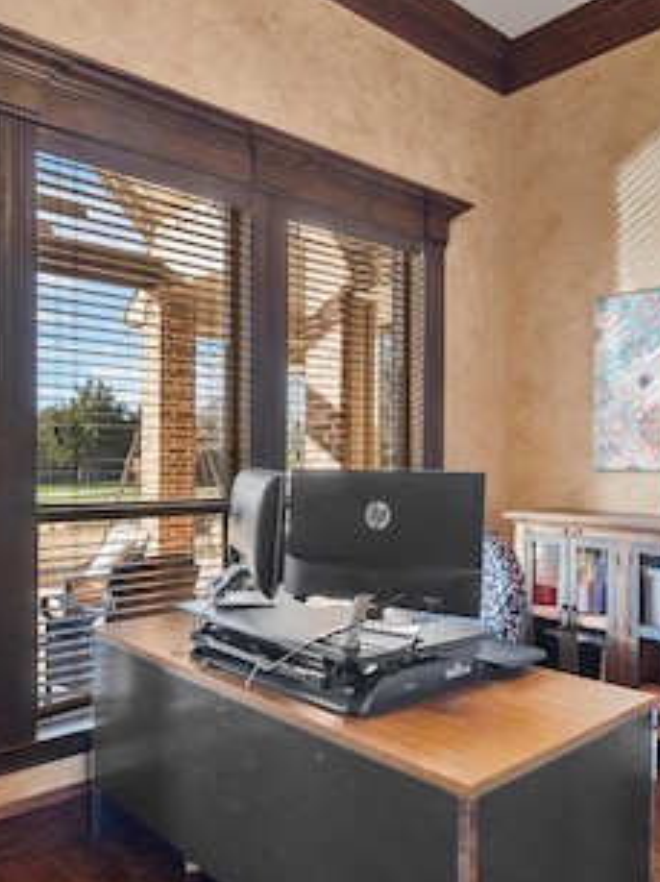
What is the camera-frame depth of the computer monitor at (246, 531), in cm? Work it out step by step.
Edge pixels: (264, 468), (247, 589)
True size across the view ≈ 33.9 cm
Size in the image = √((264 − 247)² + (589 − 468)²) = 122 px
Focal length ≈ 760 px
Depth = focal length × true size / size in the image = 760 × 33.9 / 122 = 211.2 cm
